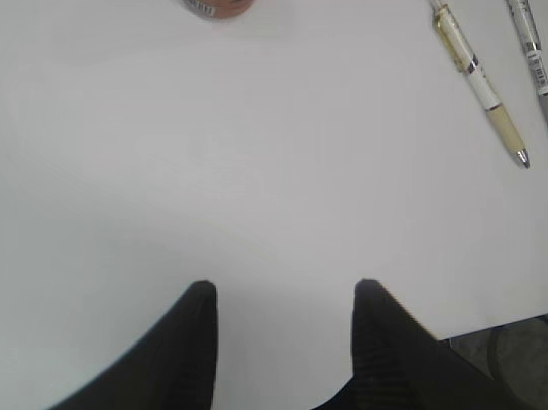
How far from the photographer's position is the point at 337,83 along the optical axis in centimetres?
33.3

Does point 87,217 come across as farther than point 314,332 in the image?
No

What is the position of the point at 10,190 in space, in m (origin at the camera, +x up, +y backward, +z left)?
(0.008, -0.291, 0.153)

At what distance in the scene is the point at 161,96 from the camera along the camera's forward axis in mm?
308

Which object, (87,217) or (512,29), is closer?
(87,217)

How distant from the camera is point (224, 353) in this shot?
1.048 ft

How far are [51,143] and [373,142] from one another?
20.5cm

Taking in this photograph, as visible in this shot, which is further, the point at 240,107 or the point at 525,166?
the point at 525,166

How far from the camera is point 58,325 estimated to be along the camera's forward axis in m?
0.298

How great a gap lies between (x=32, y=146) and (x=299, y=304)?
191 millimetres

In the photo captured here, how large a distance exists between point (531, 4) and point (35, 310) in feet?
1.299

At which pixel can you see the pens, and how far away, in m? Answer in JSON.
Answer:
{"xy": [480, 77], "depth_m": 0.348}

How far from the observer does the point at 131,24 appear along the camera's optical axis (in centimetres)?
30.4

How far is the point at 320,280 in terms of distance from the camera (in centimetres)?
33.3

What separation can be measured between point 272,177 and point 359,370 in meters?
0.220

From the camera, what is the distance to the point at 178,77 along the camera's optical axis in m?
0.310

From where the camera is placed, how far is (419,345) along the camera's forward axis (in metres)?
0.088

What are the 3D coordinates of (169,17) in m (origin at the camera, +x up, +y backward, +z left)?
(0.117, -0.308, 0.066)
